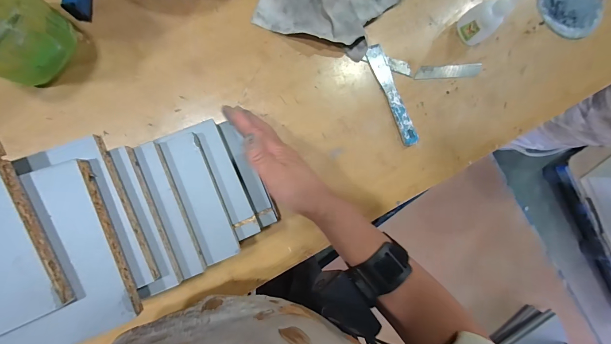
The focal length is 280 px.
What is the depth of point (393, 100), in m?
0.37
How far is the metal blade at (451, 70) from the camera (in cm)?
39.2
